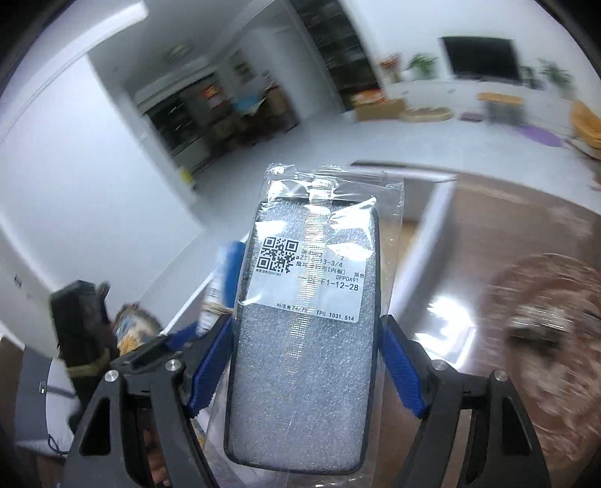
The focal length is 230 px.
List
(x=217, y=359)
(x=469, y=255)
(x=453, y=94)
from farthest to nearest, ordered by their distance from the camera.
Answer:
1. (x=453, y=94)
2. (x=469, y=255)
3. (x=217, y=359)

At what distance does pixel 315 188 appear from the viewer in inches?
5.30

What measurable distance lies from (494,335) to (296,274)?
0.30m

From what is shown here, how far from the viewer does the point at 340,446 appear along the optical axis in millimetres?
83

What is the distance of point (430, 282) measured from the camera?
1.062 ft

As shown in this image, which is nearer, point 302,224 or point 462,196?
point 302,224

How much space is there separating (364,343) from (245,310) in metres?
0.06

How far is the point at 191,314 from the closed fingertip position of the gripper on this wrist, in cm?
27.6

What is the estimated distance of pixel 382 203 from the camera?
0.13 meters

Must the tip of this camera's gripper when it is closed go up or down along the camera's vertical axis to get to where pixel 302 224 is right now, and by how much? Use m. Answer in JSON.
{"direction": "up", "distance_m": 0.055}

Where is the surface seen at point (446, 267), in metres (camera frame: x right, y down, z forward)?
(0.236, 0.012, 0.329)

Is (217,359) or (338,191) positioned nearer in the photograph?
(217,359)

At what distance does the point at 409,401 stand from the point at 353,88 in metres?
3.76

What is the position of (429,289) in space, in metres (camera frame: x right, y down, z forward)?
(0.194, 0.046, 0.318)

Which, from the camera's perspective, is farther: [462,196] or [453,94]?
[453,94]

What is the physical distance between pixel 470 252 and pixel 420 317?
0.496 feet

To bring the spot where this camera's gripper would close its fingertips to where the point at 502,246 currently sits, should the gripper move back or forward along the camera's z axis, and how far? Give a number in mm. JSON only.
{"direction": "forward", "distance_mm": 166}

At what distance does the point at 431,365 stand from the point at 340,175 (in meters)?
0.12

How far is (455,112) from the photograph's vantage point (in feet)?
6.45

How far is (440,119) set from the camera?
6.723 feet

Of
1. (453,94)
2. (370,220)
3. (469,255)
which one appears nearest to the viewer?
(370,220)

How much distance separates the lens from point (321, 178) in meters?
0.14

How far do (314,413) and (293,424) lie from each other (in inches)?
0.46

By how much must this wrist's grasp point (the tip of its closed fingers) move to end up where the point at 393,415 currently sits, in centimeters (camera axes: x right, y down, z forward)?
(11.1, 15.5, 9.5)

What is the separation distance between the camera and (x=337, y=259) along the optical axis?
0.382ft

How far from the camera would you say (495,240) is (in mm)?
309

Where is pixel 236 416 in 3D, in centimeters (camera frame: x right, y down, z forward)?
(-3.2, 7.5, 9.0)
